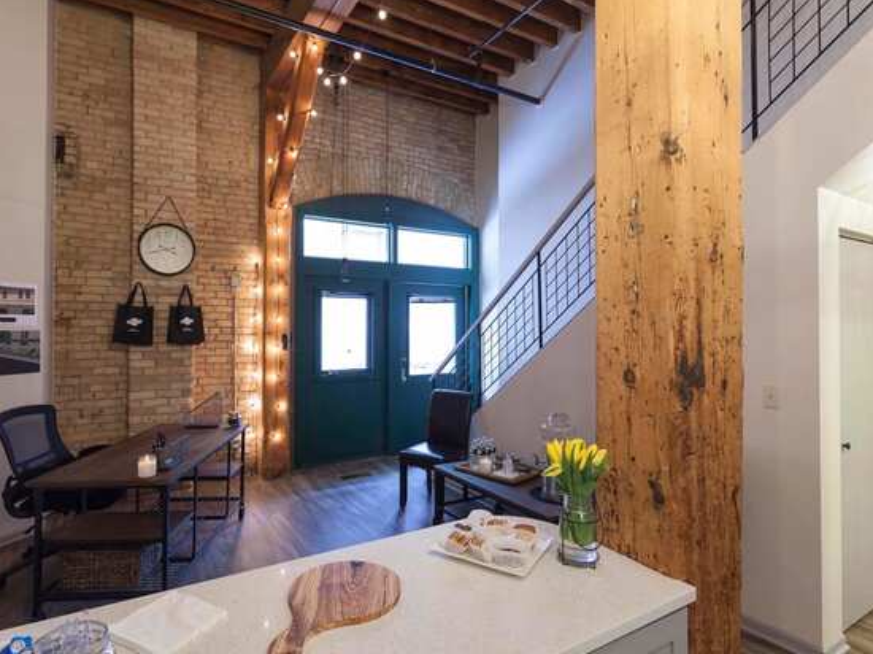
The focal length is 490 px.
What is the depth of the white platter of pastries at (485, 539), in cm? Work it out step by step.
Opposite edges: (432, 550), (553, 536)
Physical size ~ 35.3 cm
Size in the image = sqrt((553 - 432)**2 + (550 - 536)**2) = 122 px
Distance = focal length * physical size / size in the image = 490 * 35.3 / 122 = 141.8 cm
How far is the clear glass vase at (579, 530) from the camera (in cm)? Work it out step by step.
Opposite edges: (580, 494), (578, 567)
Physical size ~ 20.1 cm
Size in the image = sqrt((580 - 578)**2 + (567 - 494)**2) = 73 px
Distance = focal length * physical size / size in the image = 490 * 20.1 / 73 = 134.9 cm
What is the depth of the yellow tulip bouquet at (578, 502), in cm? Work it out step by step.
Opposite edges: (579, 437), (571, 565)
Physical size ~ 35.5 cm
Size in the image = sqrt((579 - 571)**2 + (565 - 437)**2) = 128 px
Distance = focal length * physical size / size in the image = 490 * 35.5 / 128 = 135.9 cm
